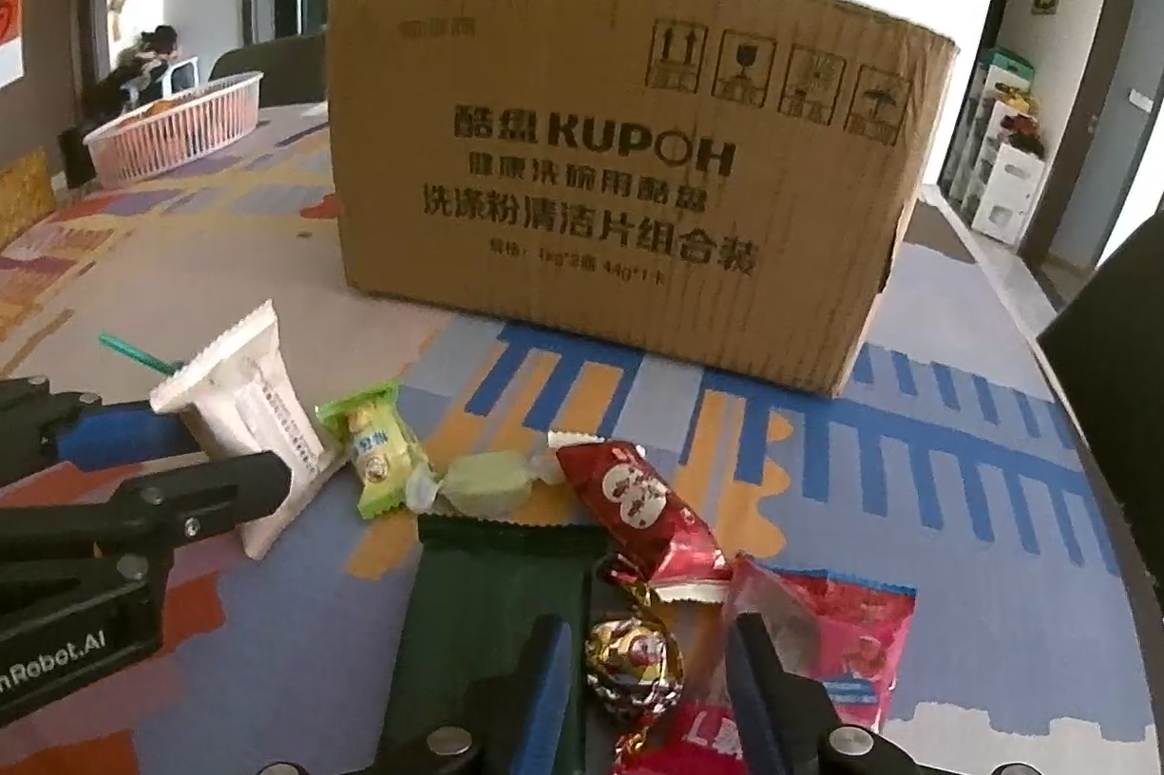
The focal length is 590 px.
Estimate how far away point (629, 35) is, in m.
0.146
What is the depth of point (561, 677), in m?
0.098
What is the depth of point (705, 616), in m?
0.155
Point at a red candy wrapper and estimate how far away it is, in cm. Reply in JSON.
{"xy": [674, 549], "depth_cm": 14.5}
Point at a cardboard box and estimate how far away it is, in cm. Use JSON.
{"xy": [684, 163], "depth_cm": 17.4}
